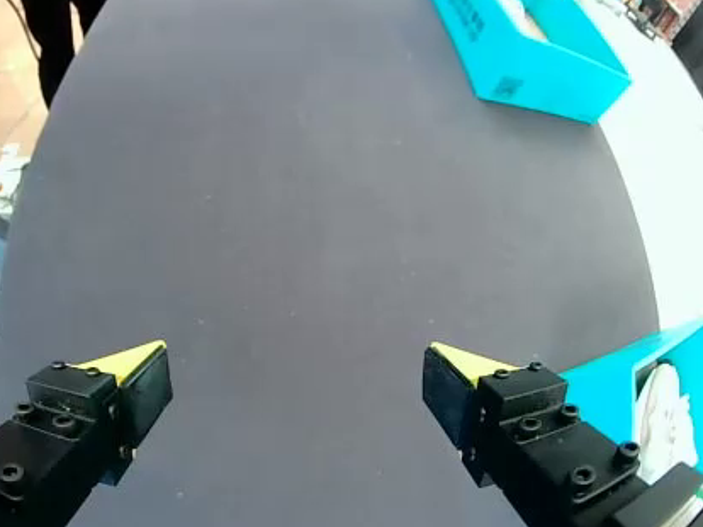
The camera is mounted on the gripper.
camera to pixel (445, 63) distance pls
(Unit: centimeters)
50 centimeters
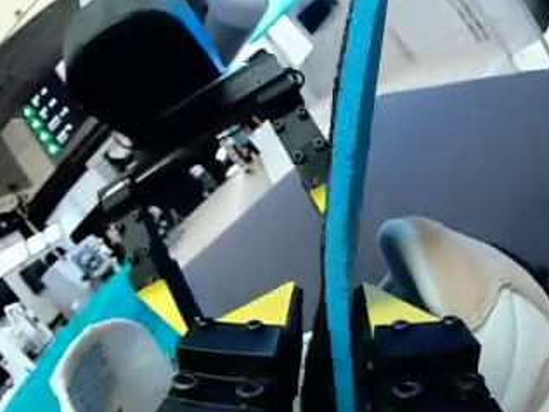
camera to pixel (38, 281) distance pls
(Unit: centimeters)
609 centimeters
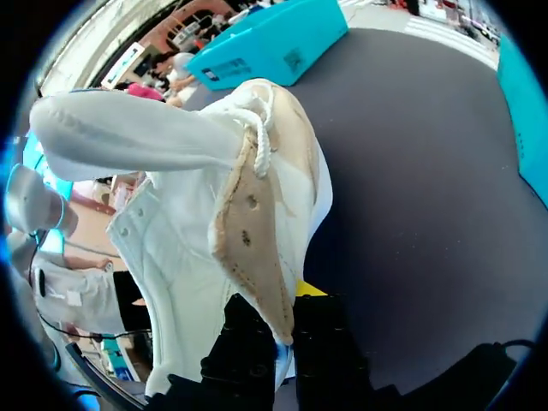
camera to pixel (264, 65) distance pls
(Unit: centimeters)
25 centimeters
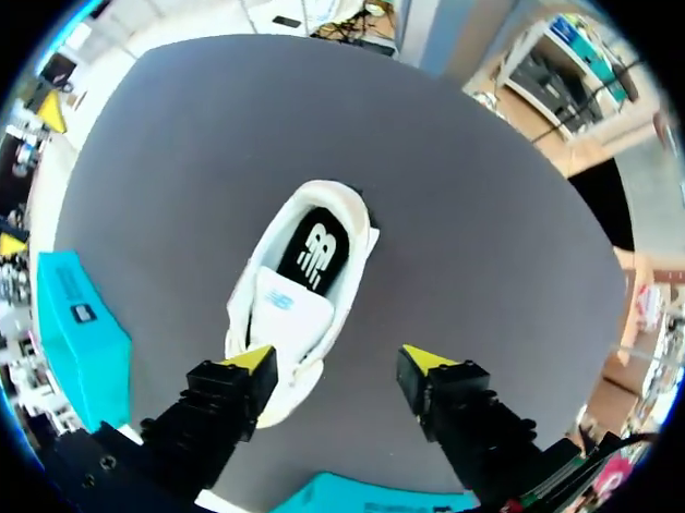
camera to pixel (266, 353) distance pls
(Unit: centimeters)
9 centimeters
